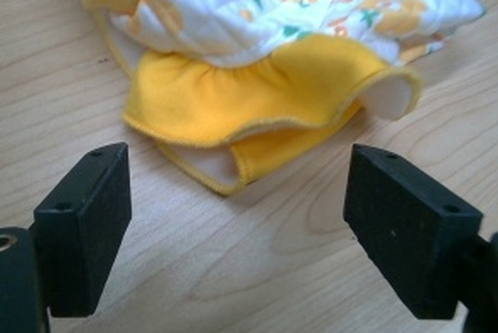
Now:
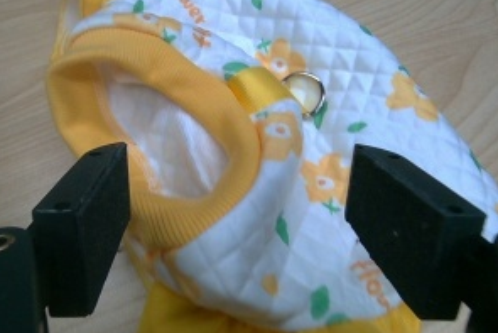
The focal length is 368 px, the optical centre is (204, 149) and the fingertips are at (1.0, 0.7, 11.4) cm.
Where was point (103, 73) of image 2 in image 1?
out of view
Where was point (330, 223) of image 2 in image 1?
[300, 11]
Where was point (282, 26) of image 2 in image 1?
out of view
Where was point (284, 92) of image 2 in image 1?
out of view
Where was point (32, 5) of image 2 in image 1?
out of view
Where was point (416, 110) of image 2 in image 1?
out of view
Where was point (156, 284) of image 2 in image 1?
[143, 55]
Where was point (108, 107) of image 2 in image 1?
out of view
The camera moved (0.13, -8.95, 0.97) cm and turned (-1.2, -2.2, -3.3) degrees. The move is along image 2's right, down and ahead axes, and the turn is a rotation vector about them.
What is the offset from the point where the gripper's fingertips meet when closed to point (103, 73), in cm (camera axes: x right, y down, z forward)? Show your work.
Match in image 1: out of view, so can't triangulate
Estimated depth ≈ 16.0 cm
Right of the camera = (x − centre x) × depth / focal length = (103 − 204) × 16.0 / 368 = -4.4 cm
Down from the camera = (y − centre y) × depth / focal length = (73 − 149) × 16.0 / 368 = -3.3 cm
Offset = (right, down, depth) − fingertips = (-4.4, -3.3, 16.0) − (1.0, 0.7, 11.4) = (-5.4, -4.0, 4.6) cm
Between the fingers? no
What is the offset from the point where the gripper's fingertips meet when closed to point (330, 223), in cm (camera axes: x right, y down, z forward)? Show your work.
Match in image 1: (300, 11)
Lens distortion: small
Without the rotation = (300, 11) rotated by (1.2, 2.2, 3.3) degrees = (324, 7)
Shift in y = 7 − 223 = -216 px
Pixels from centre = 7 − 149 = -142 px
Depth = (focal length × move down − pixels from centre × move ahead) / shift = (368 × (-8.95) − (-142) × 0.97) / (-216) = (-3293.6 − (-137.74)) / (-216) = -3155.86 / (-216) = 14.6 cm
Right of the camera = (x − centre x) × depth / focal length = (330 − 204) × 14.6 / 368 = 5.0 cm
Down from the camera = (y − centre y) × depth / focal length = (223 − 149) × 14.6 / 368 = 2.9 cm
Offset = (right, down, depth) − fingertips = (5.0, 2.9, 14.6) − (1.0, 0.7, 11.4) = (4.0, 2.2, 3.2) cm
Between the fingers? no
